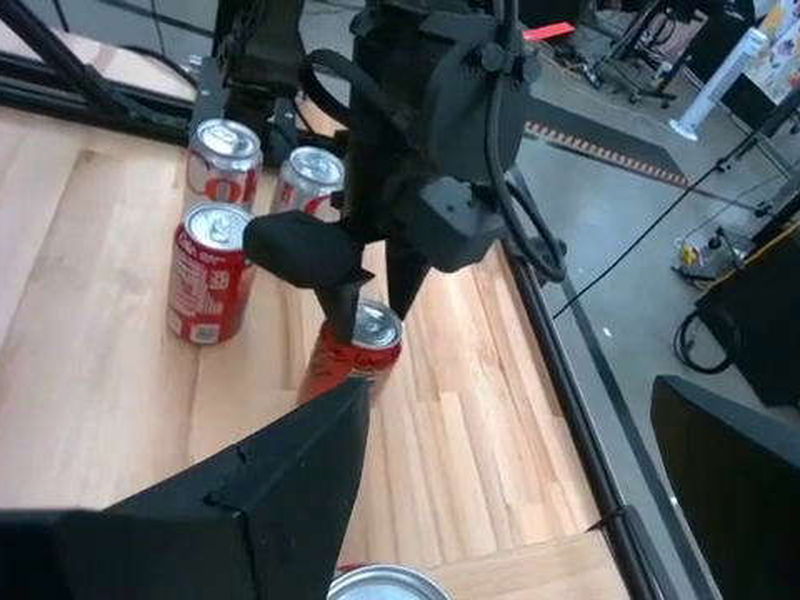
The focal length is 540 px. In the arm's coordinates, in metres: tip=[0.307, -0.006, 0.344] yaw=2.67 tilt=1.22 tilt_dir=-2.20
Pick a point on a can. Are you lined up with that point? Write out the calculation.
Can: at (345, 360)
Where the gripper would land, going straight down: (377, 563)
Offset right in the image ≈ -0.005 m
Offset up in the image ≈ 0.194 m
Image right, in the arm's axes = (cos(yaw), sin(yaw)) = (cos(2.67), sin(2.67)) = (-0.891, 0.454)
Image up, in the arm's axes = (-sin(yaw), cos(yaw)) = (-0.454, -0.891)
Move = offset right * image right + offset up * image up = -0.005 * (-0.891, 0.454) + 0.194 * (-0.454, -0.891) = (-0.084, -0.175) m
New position = tip + move = (0.307, -0.006) + (-0.084, -0.175) = (0.223, -0.181) m
Length of the move = sqrt((-0.084)^2 + (-0.175)^2) = 0.194 m
Lined up (within 0.02 m)? 0.194 >= 0.02, so no
